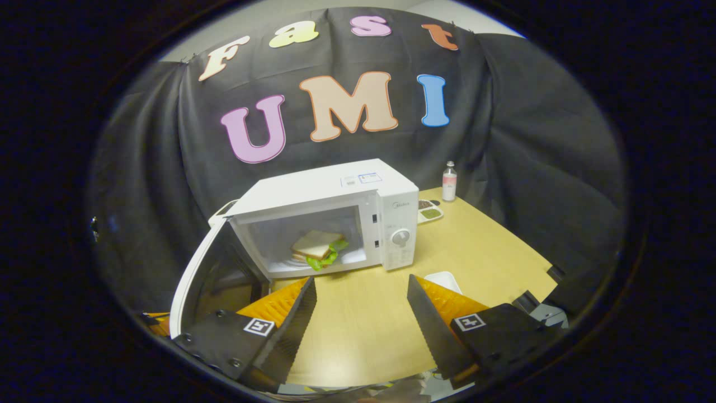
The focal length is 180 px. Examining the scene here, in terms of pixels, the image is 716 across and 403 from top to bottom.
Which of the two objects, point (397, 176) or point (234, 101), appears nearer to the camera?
point (397, 176)

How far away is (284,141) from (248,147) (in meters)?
0.165

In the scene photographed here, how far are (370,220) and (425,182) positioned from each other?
1.881 feet

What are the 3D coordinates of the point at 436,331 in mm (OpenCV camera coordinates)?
(43, 77, 67)

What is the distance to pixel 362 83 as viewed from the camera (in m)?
0.548

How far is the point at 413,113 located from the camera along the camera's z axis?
2.141 feet

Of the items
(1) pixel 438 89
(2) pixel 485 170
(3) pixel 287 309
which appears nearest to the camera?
(3) pixel 287 309

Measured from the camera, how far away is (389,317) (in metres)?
0.313

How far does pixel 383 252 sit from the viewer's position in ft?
1.351

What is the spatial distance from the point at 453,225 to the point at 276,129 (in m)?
0.785

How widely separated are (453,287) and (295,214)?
39.4 cm

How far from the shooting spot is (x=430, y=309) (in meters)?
0.084

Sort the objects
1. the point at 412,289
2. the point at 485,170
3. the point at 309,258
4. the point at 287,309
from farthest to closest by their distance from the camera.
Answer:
the point at 485,170 → the point at 309,258 → the point at 412,289 → the point at 287,309

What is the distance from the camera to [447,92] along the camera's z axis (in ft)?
1.977

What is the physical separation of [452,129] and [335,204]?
0.754m

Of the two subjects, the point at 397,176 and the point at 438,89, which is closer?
the point at 397,176

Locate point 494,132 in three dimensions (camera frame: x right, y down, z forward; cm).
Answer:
(77.6, -47.3, 70.5)

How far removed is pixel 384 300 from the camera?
36.1cm

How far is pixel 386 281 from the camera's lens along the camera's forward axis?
0.414 m

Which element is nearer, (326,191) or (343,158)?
(326,191)

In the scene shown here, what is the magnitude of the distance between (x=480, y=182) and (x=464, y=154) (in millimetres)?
254

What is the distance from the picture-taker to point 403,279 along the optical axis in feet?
1.344

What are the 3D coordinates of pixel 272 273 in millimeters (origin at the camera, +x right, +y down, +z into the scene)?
(-237, 213, 426)
